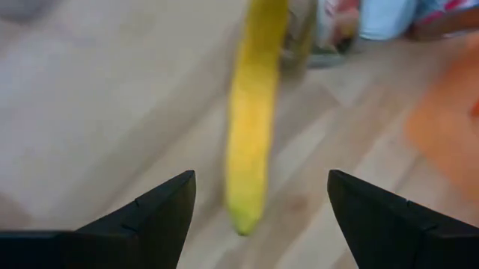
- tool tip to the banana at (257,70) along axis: 4 in.
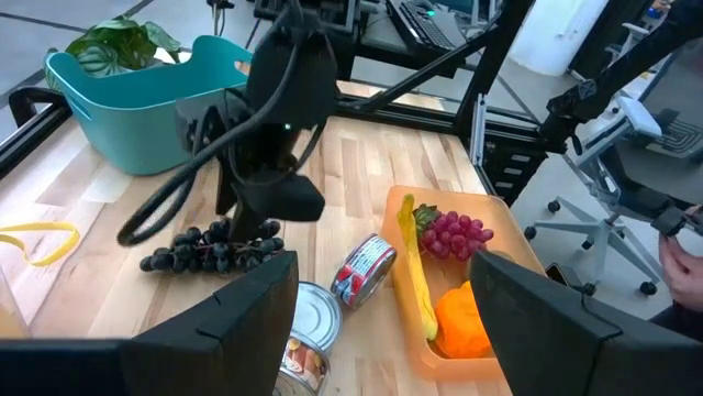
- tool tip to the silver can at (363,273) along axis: 9 in.
